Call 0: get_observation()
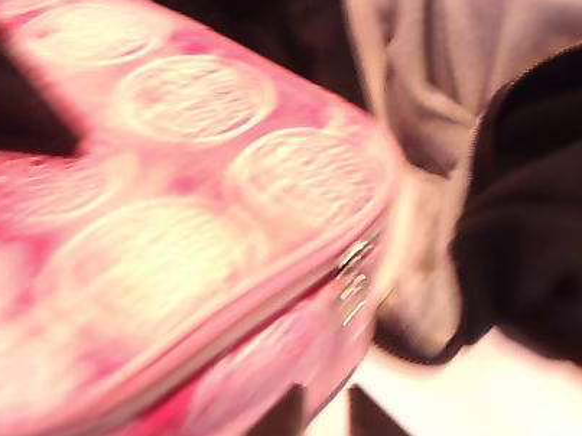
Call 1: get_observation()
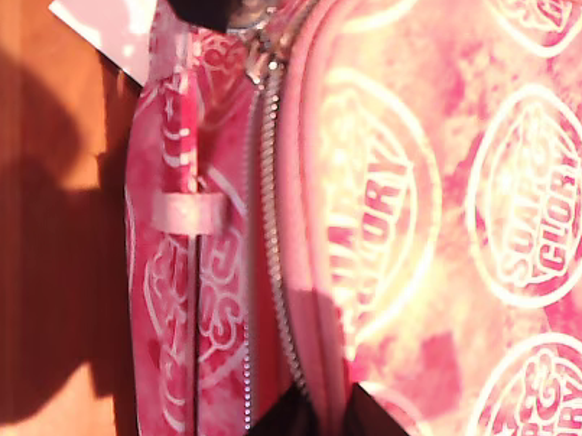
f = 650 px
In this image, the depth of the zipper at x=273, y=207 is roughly 120 millimetres.
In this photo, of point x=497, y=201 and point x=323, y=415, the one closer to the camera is point x=323, y=415.
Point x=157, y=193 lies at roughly 157 millimetres from the camera.
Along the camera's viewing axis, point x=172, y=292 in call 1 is 159 millimetres out.
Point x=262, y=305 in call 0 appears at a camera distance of 183 millimetres.
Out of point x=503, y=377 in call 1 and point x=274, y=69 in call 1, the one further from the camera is point x=503, y=377 in call 1.
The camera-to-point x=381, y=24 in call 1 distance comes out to 135 millimetres.
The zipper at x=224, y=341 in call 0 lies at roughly 178 millimetres from the camera.
